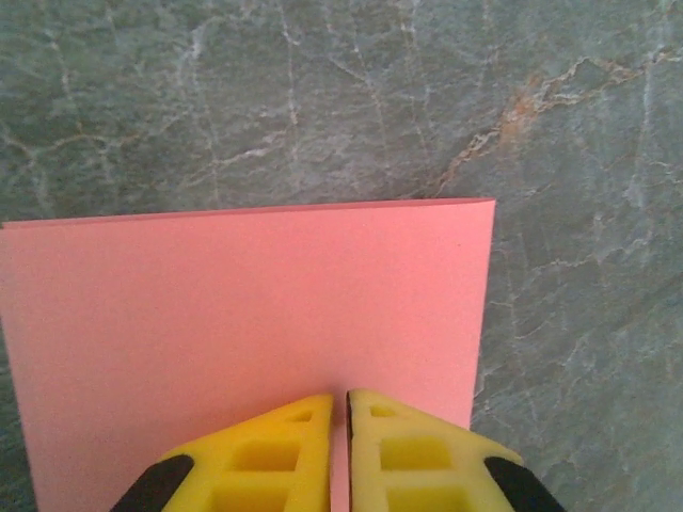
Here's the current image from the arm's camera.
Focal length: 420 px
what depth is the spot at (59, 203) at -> 6.4 centimetres.
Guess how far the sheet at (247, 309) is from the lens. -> Around 7.8 centimetres.
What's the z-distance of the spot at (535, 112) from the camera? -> I'd say 11.1 centimetres.
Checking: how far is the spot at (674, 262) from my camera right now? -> The spot at (674, 262) sits about 16.7 centimetres away.
